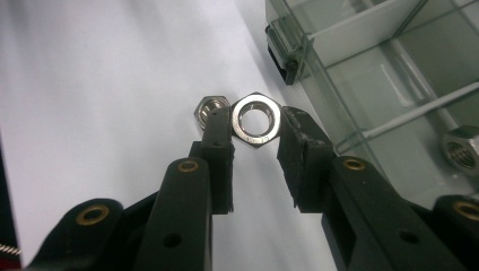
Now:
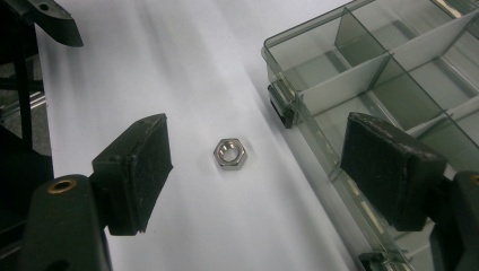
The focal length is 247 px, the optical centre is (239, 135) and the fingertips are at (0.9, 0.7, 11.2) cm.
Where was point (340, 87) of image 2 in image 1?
[360, 31]
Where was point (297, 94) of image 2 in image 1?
[305, 38]
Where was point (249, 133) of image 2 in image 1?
[239, 89]
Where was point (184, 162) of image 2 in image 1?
[159, 123]
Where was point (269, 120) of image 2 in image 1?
[265, 72]
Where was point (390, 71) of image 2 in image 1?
[431, 10]
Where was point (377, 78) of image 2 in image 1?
[411, 20]
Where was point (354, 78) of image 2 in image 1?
[378, 19]
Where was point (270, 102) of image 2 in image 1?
[268, 49]
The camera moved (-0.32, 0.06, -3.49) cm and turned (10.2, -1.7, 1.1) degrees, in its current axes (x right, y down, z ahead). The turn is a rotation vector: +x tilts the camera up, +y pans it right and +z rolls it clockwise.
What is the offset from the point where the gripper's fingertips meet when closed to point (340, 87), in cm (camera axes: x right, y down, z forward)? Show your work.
In image 1: (360, 31)
Lens distortion: small
Corrected for the turn = (360, 31) rotated by (-10.2, 1.7, -1.1) degrees = (360, 76)
Shift in x = 360 - 340 = 20 px
Pixels from centre = 360 - 239 = 121 px
Depth = (focal length · move right - pixels from centre · move ahead) / shift = (247 · (-0.32) - 121 · (-3.49)) / 20 = (-79.04 - (-422.29)) / 20 = 343.25 / 20 = 17.2 cm
Right of the camera = (x - centre x) · depth / focal length = (340 - 239) · 17.2 / 247 = 7.0 cm
Down from the camera = (y - centre y) · depth / focal length = (87 - 135) · 17.2 / 247 = -3.3 cm
From the fingertips = (right, down, depth) - fingertips = (7.0, -3.3, 17.2) - (0.9, 0.7, 11.2) = (6.1, -4.0, 6.0) cm
Would the fingertips close on that exact spot? no
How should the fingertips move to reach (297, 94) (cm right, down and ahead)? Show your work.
In image 1: (305, 38)
Lens distortion: small
Corrected for the turn = (305, 38) rotated by (-10.2, 1.7, -1.1) degrees = (308, 84)
Shift in x = 308 - 297 = 11 px
Pixels from centre = 308 - 239 = 69 px
Depth = (focal length · move right - pixels from centre · move ahead) / shift = (247 · (-0.32) - 69 · (-3.49)) / 11 = (-79.04 - (-240.81)) / 11 = 161.77 / 11 = 14.7 cm
Right of the camera = (x - centre x) · depth / focal length = (297 - 239) · 14.7 / 247 = 3.5 cm
Down from the camera = (y - centre y) · depth / focal length = (94 - 135) · 14.7 / 247 = -2.4 cm
From the fingertips = (right, down, depth) - fingertips = (3.5, -2.4, 14.7) - (0.9, 0.7, 11.2) = (2.6, -3.1, 3.5) cm
Would the fingertips close on that exact spot? no
